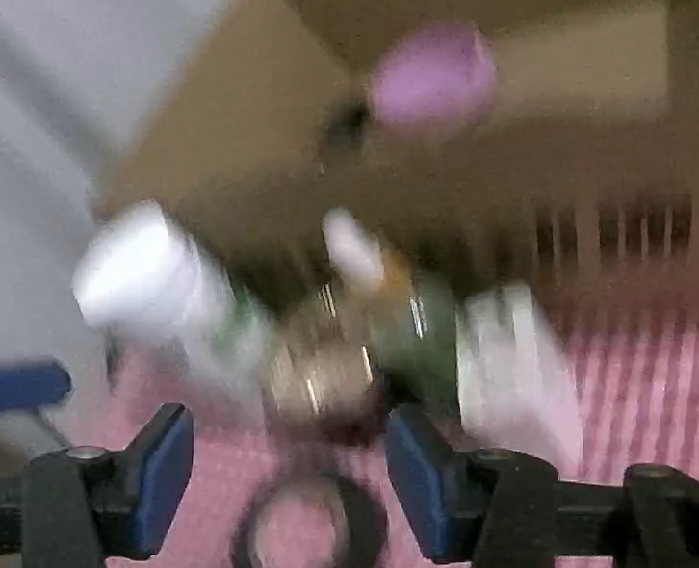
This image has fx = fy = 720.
Camera distance of the surface at (82, 33)? Roughly is fine. -> Close to 1325 mm.
Estimate the camera's range to the surface at (63, 158). Roughly is fine. -> The surface at (63, 158) sits about 1311 mm away.
Which one's nearer, the surface at (57, 492) or the surface at (26, 333)? -> The surface at (57, 492), I think.
How far off is the surface at (356, 400) from whoever took this picture? Roughly is fine. -> It's roughly 278 mm from the lens.
